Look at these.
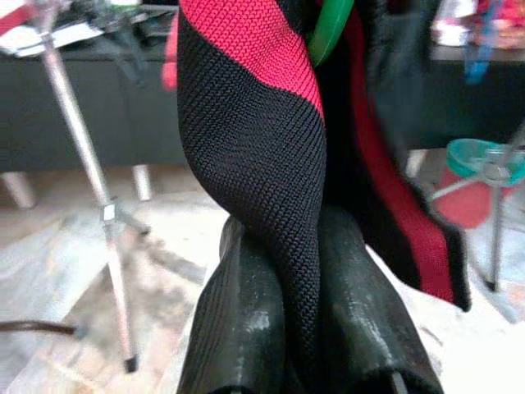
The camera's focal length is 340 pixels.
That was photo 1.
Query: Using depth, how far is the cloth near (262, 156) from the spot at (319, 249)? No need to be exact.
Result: 2 cm
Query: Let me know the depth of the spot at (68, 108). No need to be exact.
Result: 58 cm
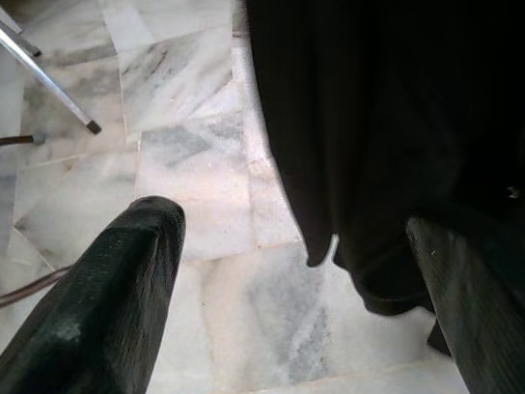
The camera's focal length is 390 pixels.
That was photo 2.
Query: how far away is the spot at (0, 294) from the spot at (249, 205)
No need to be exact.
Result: 55 cm
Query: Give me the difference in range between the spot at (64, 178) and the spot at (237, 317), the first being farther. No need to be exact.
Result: 20 cm
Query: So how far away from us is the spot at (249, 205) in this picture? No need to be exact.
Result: 80 cm
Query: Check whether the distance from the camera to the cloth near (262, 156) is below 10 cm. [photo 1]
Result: Yes
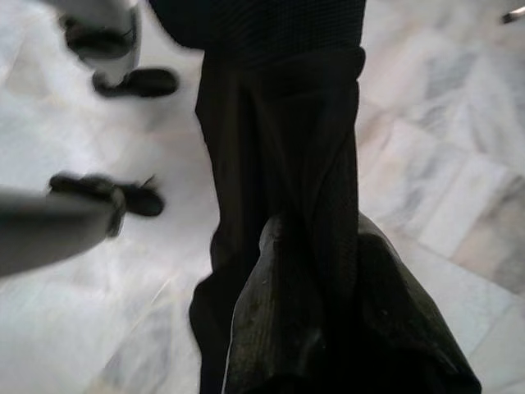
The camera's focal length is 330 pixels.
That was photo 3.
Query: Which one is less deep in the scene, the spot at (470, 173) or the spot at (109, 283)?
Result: The spot at (109, 283)
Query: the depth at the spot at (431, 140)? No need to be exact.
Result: 90 cm
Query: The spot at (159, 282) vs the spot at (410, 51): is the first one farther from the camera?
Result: No
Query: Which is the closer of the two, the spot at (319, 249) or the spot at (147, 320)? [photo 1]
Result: The spot at (319, 249)
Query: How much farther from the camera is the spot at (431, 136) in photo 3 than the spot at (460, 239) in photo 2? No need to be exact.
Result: 83 cm
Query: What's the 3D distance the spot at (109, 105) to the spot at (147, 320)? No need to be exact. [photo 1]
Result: 56 cm
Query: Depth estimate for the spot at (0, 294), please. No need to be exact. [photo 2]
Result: 82 cm
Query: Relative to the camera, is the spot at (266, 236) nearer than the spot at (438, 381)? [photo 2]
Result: No
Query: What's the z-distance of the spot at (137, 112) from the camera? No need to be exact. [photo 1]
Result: 87 cm
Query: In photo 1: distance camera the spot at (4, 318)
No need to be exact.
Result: 81 cm
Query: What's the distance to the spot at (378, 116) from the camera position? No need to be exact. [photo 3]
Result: 87 cm
